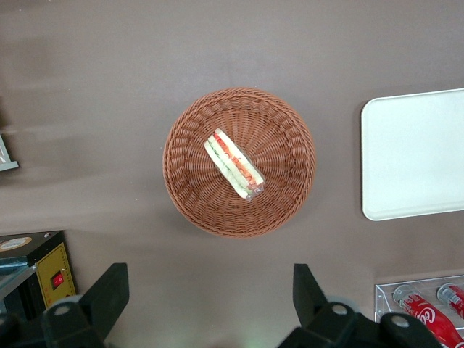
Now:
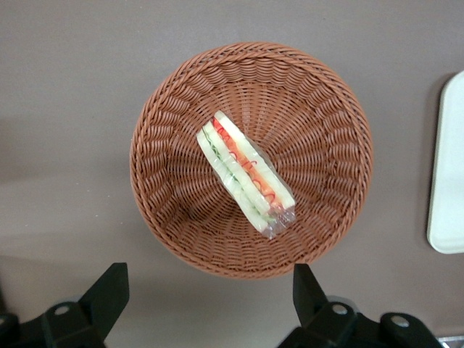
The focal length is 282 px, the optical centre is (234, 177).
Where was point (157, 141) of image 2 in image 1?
[179, 148]
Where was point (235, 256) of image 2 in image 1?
[231, 223]
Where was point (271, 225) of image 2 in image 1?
[249, 194]
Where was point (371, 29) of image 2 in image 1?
[313, 74]
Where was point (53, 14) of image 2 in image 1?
[114, 71]
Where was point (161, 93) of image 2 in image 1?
[182, 118]
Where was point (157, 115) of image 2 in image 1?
[180, 132]
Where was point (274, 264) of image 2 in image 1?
[256, 227]
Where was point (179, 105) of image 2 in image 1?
[193, 125]
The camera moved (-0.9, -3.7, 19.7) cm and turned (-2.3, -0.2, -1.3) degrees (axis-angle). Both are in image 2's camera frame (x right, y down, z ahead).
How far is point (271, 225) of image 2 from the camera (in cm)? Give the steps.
In image 1: (249, 194)
Lens distortion: small
Corrected for the turn = (249, 194) rotated by (2.3, 0.2, 1.3) degrees = (250, 183)
Disparity in y = 183 - 225 = -42 px
Pixels from centre = 183 - 177 = 6 px
Depth = (focal length * move down - pixels from centre * move ahead) / disparity = (282 * (-3.7) - 6 * 19.7) / (-42) = (-1043.4 - 118.2) / (-42) = -1161.6 / (-42) = 27.7 cm
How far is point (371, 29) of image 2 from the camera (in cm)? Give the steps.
In image 1: (313, 74)
Lens distortion: small
Corrected for the turn = (313, 74) rotated by (2.3, 0.2, 1.3) degrees = (318, 63)
Disparity in x = 318 - 371 = -53 px
Pixels from centre = 318 - 234 = 84 px
Depth = (focal length * move right - pixels from centre * move ahead) / disparity = (282 * (-0.9) - 84 * 19.7) / (-53) = (-253.8 - 1654.8) / (-53) = -1908.6 / (-53) = 36.0 cm
